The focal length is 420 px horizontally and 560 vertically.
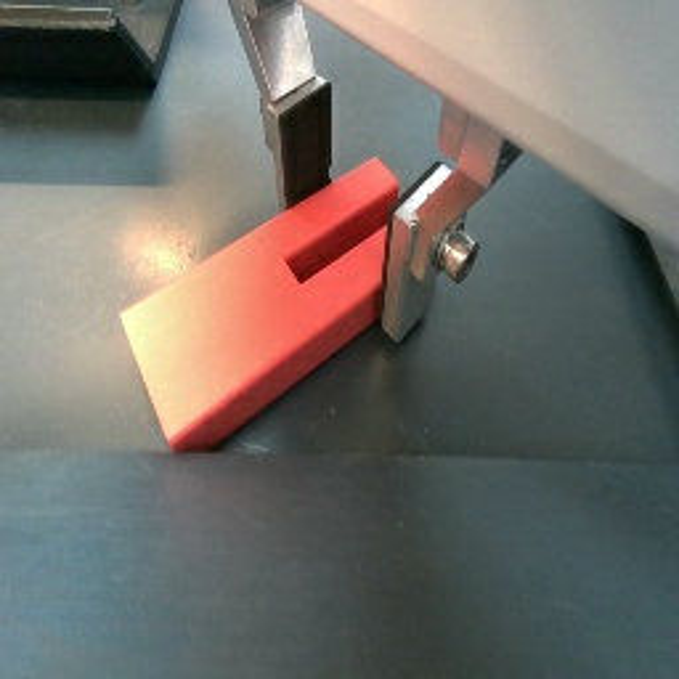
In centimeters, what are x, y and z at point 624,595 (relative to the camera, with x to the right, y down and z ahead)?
(5.2, 3.4, 7.2)

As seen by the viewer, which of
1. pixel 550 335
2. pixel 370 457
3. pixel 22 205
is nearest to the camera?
pixel 370 457

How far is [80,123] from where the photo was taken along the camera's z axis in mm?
186

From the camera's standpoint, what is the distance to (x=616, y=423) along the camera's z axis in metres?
0.131

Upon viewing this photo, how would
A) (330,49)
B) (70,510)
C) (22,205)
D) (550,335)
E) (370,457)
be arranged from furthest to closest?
(330,49) → (22,205) → (550,335) → (370,457) → (70,510)

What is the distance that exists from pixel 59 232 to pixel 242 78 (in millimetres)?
100

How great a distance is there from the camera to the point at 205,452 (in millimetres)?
124

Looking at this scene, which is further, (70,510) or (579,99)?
(70,510)

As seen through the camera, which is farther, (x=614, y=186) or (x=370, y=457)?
(x=370, y=457)

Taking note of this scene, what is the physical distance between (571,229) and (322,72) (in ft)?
0.420

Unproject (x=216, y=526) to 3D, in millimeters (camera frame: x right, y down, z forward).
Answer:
(-24, 29, 87)

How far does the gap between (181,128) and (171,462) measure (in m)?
0.126

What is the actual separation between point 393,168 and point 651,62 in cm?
12.9

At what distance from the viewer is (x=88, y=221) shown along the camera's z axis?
0.530 ft

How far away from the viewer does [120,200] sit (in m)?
0.167

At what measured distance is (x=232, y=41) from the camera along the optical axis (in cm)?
21.6

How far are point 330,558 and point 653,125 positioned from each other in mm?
73

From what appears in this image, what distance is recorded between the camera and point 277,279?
137mm

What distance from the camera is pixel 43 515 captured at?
0.087 metres

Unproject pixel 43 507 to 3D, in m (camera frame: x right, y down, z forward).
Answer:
(-0.063, 0.028, 0.090)

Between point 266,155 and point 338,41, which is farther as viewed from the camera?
point 338,41

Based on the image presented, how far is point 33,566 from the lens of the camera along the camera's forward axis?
75 millimetres

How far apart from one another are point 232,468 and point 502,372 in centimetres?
9.0
